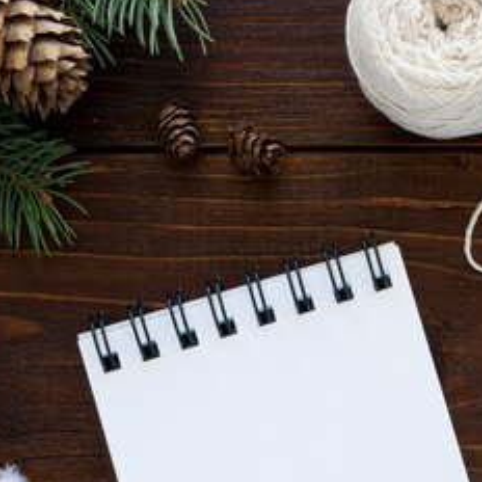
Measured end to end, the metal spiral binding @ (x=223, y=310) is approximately 3.7 inches.
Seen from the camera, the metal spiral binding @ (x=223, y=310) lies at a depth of 24.5 inches.
